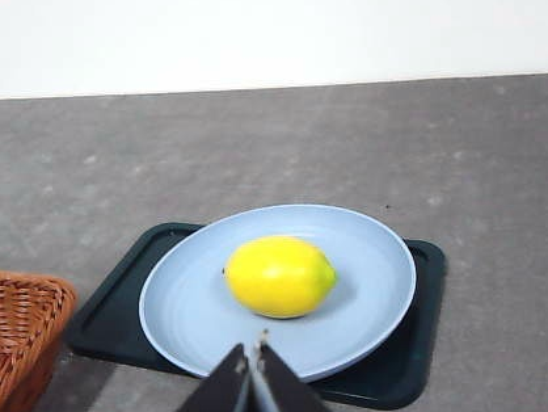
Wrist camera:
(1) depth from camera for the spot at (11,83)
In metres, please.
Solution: ~0.915 metres
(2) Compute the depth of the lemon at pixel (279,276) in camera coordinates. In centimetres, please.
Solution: ~38.3 centimetres
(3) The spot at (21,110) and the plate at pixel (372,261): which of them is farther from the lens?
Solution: the spot at (21,110)
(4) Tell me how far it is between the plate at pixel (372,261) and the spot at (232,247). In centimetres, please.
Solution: ~11.5 centimetres
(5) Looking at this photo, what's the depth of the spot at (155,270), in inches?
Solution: ~17.6 inches
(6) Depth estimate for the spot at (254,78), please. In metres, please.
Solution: ~0.804 metres
